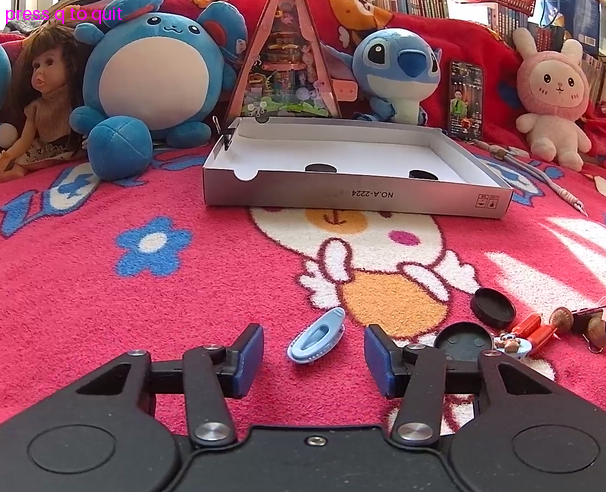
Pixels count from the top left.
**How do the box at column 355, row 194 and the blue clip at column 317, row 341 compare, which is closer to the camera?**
The blue clip

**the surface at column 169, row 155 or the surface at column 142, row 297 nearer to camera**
The surface at column 142, row 297

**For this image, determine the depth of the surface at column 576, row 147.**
51.3 centimetres

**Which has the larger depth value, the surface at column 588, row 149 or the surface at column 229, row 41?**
The surface at column 588, row 149

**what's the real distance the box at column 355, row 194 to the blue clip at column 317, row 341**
15.8 centimetres

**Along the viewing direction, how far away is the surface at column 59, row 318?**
17.3 centimetres

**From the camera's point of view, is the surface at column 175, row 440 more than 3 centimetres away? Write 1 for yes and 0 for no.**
1

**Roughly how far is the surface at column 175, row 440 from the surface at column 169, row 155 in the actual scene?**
41.4 centimetres

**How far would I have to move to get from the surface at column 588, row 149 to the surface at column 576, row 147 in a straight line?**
3.7 centimetres

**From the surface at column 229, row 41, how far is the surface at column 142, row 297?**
39.5 centimetres

